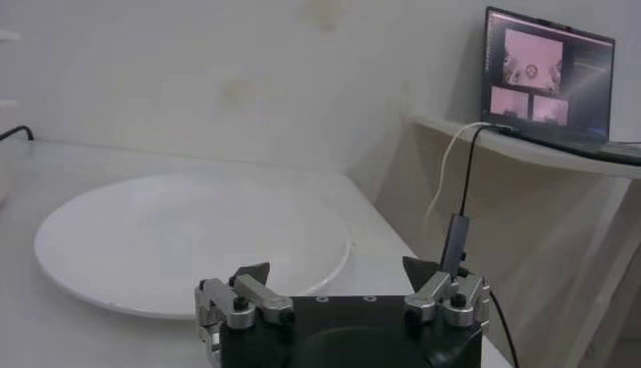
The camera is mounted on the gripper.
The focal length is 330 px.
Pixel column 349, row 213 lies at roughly 0.540 m from the camera.
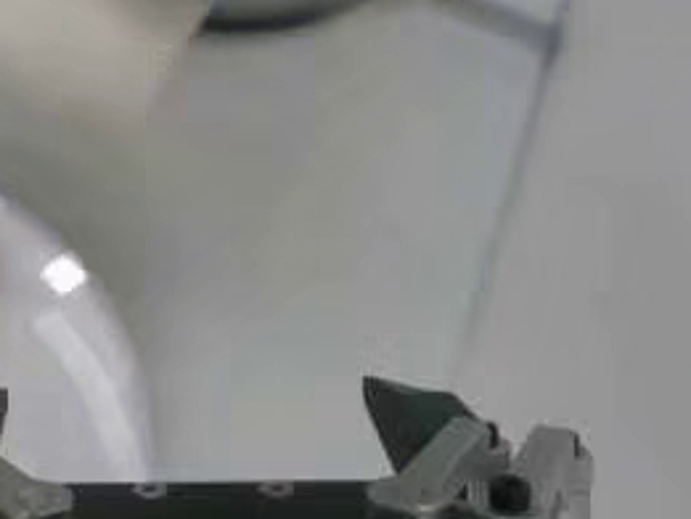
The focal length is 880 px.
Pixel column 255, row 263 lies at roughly 0.498 m from the camera.
